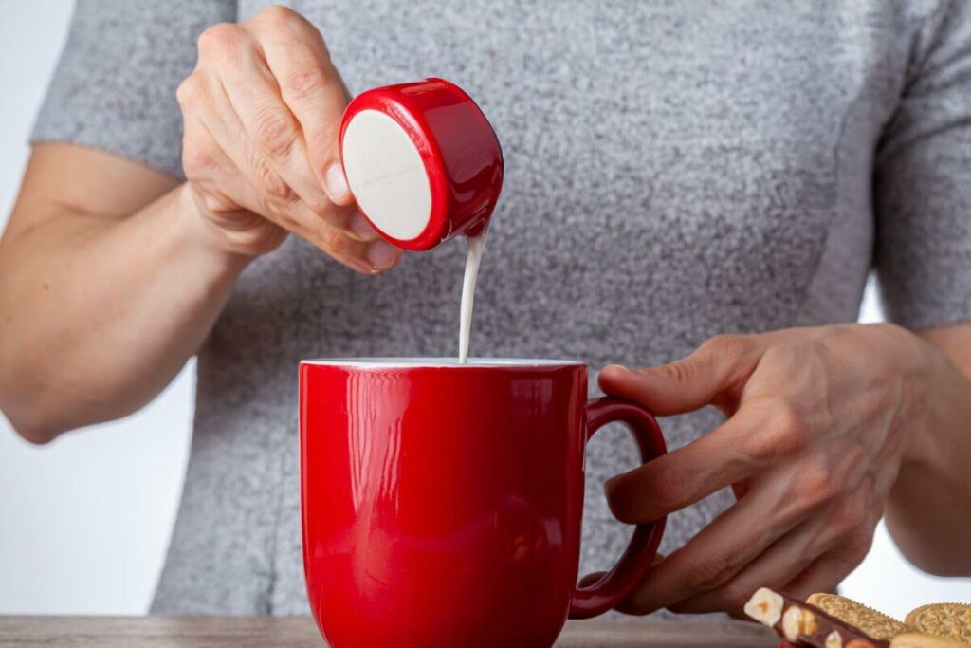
Between the spot at pixel (225, 404) and the spot at pixel (404, 376), the nearer to the camera turns out to be the spot at pixel (404, 376).
Seen from the camera, the mug rim at pixel (440, 363) lies at a depth of 52.1 cm.
From where the picture was taken, the mug handle at pixel (642, 533) is about 56.7 cm away.
Out of the spot at pixel (599, 232) and the spot at pixel (211, 69), the one further from the camera is the spot at pixel (599, 232).
